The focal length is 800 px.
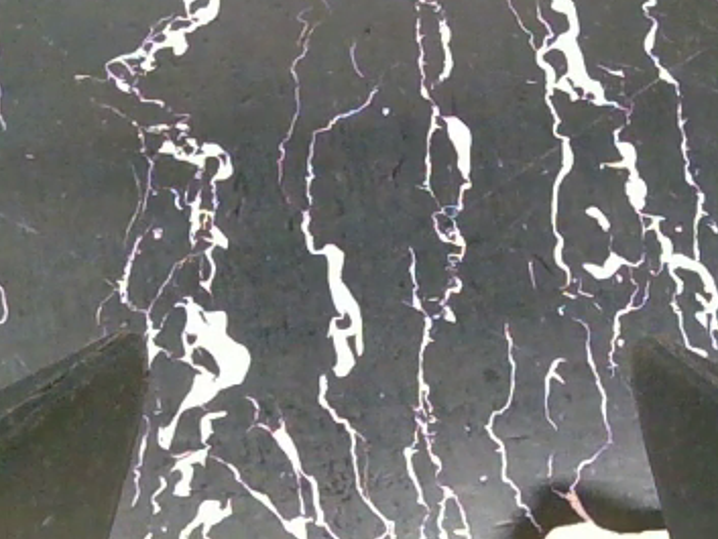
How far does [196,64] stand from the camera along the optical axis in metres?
0.335

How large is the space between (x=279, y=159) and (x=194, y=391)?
99 mm

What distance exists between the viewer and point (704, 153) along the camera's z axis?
12.82 inches

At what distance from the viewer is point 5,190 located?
330 millimetres

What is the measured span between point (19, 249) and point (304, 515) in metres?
0.156

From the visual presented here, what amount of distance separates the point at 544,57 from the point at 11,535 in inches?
11.35

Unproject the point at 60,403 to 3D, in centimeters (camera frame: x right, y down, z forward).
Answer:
(-4.2, 1.9, 11.5)

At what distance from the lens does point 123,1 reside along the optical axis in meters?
0.339

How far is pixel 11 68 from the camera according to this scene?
0.336 meters

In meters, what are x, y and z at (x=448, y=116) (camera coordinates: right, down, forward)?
(0.037, -0.064, 0.330)

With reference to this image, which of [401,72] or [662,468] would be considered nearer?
[662,468]

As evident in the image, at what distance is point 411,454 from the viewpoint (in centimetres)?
31.4

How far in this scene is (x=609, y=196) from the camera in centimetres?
32.4

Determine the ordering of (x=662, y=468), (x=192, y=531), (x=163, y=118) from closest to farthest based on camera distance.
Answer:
(x=662, y=468)
(x=192, y=531)
(x=163, y=118)

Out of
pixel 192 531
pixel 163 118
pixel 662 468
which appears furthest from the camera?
pixel 163 118

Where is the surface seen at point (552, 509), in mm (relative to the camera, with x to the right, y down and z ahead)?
(76, 94, 310)

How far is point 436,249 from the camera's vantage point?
323 millimetres

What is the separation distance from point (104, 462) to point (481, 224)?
0.218 metres

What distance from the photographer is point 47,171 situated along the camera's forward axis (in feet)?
1.084

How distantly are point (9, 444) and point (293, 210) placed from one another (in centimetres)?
23.1

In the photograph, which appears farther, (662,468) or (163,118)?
(163,118)

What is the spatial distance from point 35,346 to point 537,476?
205mm
